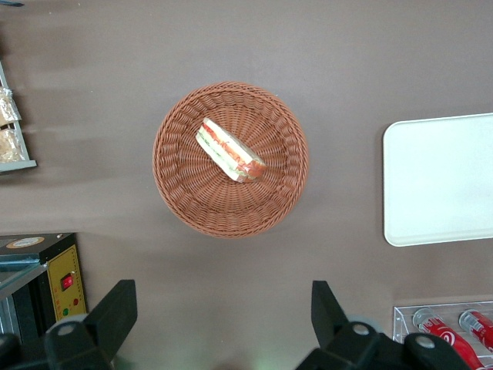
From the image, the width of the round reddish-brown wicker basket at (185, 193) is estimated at 0.29 m.
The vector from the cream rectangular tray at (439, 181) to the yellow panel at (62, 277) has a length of 0.80 m.
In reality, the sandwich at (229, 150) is 0.05 m wide.
